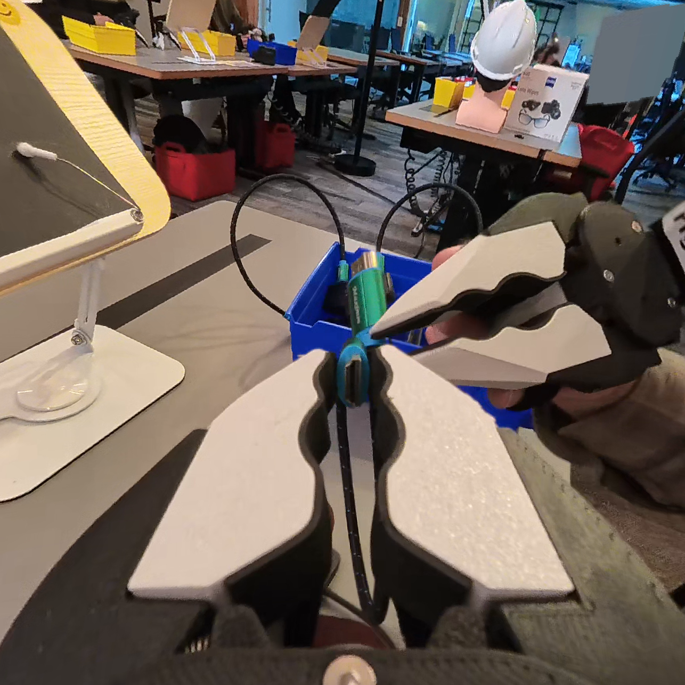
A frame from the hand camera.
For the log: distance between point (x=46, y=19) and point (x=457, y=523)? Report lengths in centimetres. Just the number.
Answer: 327.9
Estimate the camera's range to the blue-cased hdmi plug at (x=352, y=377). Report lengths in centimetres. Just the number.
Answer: 13.0
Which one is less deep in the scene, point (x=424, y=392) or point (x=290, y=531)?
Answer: point (x=290, y=531)
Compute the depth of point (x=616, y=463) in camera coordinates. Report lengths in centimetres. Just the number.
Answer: 31.6
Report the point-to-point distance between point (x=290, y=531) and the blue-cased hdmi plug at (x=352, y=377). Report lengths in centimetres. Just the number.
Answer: 6.6
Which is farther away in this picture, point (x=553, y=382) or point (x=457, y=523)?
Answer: point (x=553, y=382)
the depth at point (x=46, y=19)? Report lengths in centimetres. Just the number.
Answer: 244.5
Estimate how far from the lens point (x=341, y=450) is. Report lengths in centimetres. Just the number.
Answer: 20.1
